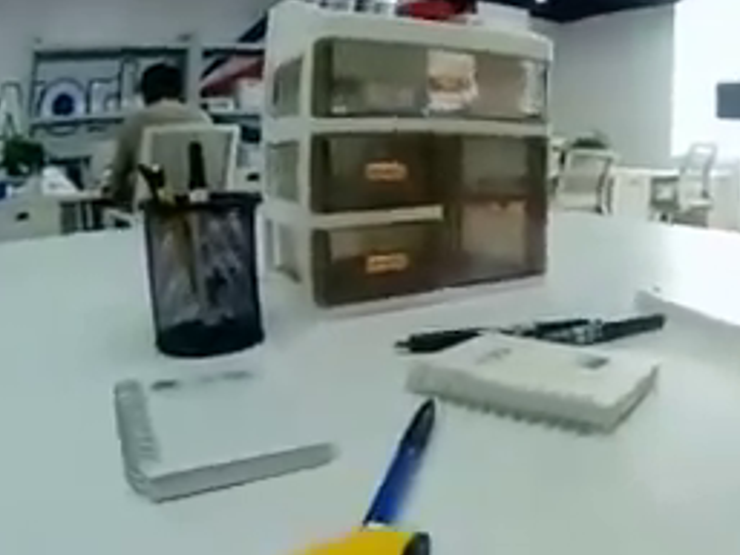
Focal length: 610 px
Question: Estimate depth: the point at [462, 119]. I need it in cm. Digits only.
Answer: 48.9

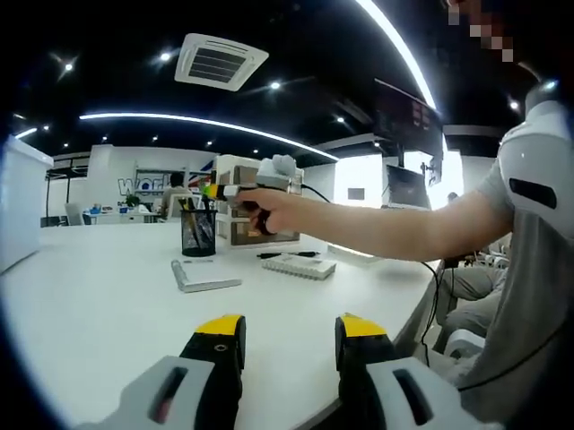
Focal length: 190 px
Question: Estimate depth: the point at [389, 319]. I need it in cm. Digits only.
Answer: 16.4

